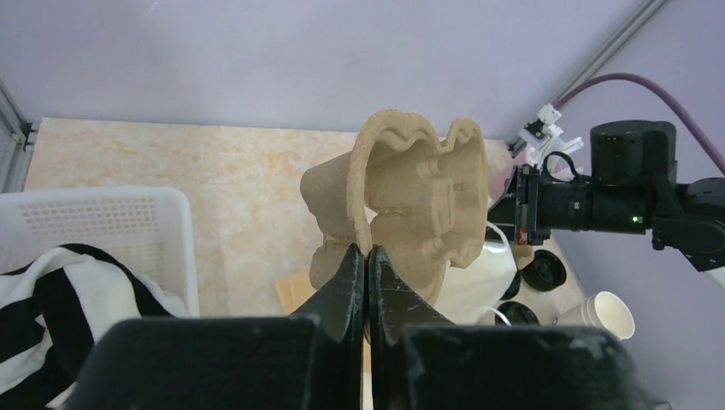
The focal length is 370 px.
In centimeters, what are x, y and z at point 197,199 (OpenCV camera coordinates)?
(-32.3, -1.1, 69.6)

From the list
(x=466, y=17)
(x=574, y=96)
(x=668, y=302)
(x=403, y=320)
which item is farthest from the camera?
(x=574, y=96)

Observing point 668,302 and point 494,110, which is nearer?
point 668,302

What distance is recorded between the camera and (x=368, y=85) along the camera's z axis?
82.1 centimetres

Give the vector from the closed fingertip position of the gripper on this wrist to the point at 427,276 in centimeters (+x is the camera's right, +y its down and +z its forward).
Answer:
(3.4, 2.1, 6.0)

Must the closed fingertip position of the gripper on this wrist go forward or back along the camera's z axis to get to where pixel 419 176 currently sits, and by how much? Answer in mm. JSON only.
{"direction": "forward", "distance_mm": 57}

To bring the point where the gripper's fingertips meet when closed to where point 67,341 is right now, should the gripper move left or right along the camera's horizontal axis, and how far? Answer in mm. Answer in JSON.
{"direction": "left", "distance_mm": 337}

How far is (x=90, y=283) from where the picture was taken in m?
0.441

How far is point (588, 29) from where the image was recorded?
2.704 feet

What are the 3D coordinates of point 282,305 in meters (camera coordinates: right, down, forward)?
(-0.150, 0.174, 0.642)

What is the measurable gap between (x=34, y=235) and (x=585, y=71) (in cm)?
116.7

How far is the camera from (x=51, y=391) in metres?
0.443

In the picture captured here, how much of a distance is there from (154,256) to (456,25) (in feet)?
2.316

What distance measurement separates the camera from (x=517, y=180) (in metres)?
0.460

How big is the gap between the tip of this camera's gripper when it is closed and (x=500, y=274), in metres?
0.347

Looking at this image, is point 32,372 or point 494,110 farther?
point 494,110

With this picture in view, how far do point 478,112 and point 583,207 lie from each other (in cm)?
63.4

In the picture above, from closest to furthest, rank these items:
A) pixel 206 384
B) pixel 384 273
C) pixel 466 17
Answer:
pixel 206 384, pixel 384 273, pixel 466 17

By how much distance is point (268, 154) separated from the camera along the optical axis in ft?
2.636

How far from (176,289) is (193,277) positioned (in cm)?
5.0

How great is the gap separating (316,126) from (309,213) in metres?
0.245

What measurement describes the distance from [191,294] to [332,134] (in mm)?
513

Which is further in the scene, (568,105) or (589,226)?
(568,105)

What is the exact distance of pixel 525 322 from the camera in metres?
0.639

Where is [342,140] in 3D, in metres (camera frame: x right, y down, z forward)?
(-0.063, -0.156, 0.896)

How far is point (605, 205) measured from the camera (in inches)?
15.66

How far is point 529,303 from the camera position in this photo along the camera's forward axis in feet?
2.677
